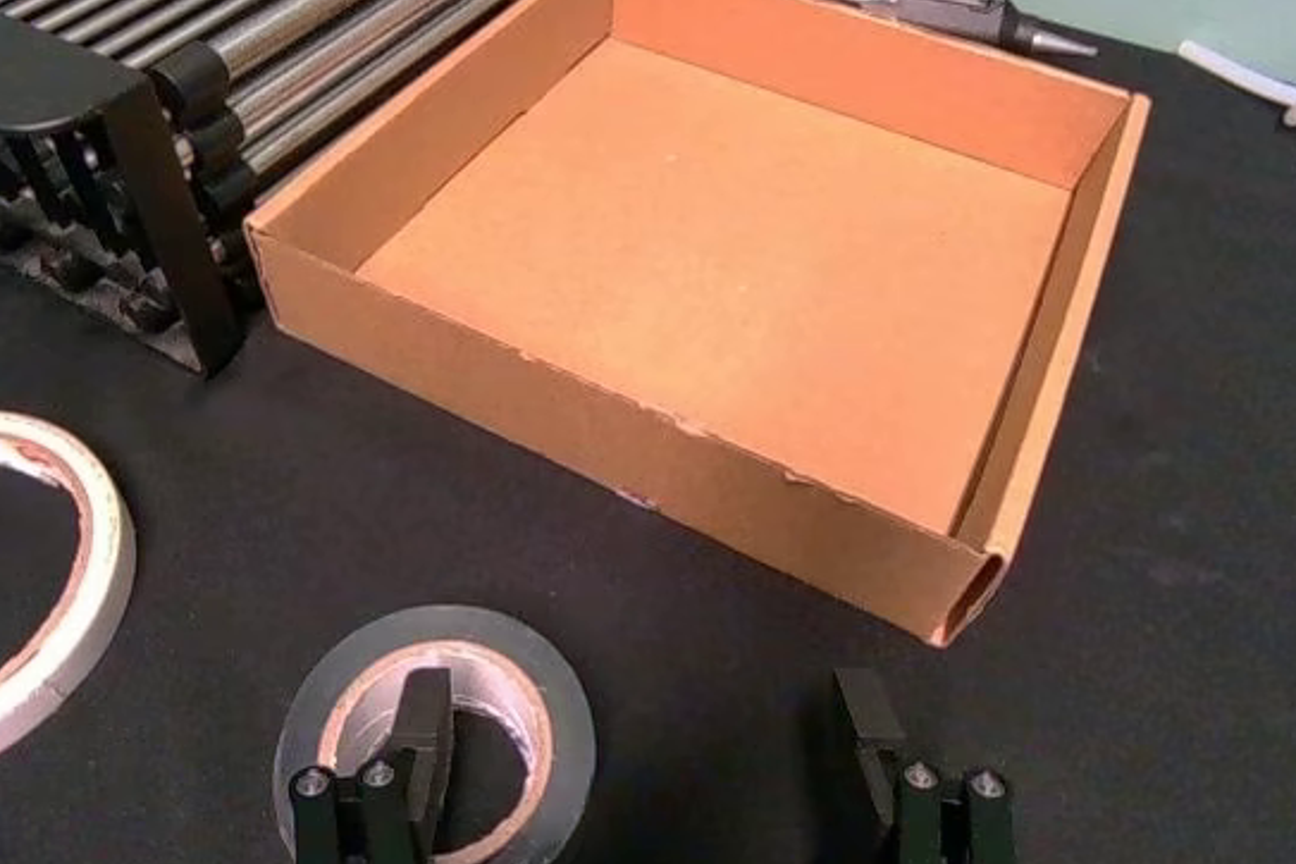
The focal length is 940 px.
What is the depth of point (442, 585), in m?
0.222
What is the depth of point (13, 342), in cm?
26.6
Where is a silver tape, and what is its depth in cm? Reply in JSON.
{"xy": [511, 676], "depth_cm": 19.5}
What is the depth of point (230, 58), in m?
0.224
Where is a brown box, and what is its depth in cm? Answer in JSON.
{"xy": [750, 247], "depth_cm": 30.3}
